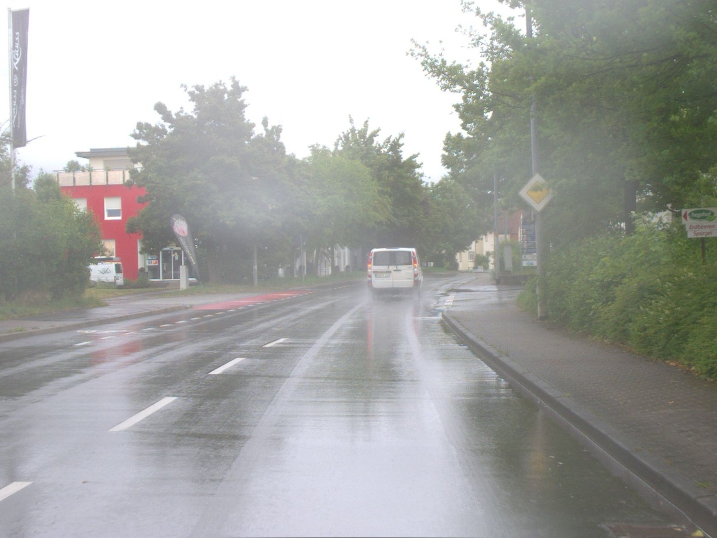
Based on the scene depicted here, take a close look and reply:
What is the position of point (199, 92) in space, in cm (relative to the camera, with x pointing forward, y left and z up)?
(6906, 716, 790)

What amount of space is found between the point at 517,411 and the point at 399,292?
22.6 meters

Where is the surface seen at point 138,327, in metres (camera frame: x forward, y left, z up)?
(31.63, 4.53, -1.19)

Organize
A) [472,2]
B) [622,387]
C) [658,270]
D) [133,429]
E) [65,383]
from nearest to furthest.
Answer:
[133,429], [622,387], [658,270], [472,2], [65,383]

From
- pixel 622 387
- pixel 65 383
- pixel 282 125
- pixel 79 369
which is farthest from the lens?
pixel 282 125

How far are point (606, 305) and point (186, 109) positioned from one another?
152 feet

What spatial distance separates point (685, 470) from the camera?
9829mm

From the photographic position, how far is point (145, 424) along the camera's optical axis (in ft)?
45.0

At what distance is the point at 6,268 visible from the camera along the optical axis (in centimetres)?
3745

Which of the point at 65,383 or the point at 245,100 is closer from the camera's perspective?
the point at 65,383

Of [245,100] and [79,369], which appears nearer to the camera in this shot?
[79,369]

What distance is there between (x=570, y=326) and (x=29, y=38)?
57.1 feet

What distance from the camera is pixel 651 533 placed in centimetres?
853

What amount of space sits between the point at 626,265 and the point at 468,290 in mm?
6966

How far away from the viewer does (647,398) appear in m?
14.7

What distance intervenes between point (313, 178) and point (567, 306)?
46.4 m

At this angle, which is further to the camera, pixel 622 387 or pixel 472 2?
pixel 472 2

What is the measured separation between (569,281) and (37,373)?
15.1m

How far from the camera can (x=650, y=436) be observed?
38.4 ft

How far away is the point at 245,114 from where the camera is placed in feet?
225

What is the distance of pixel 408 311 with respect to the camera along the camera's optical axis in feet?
175

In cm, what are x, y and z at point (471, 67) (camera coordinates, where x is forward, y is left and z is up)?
(3318, -243, 433)

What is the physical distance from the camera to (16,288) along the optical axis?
38.0m
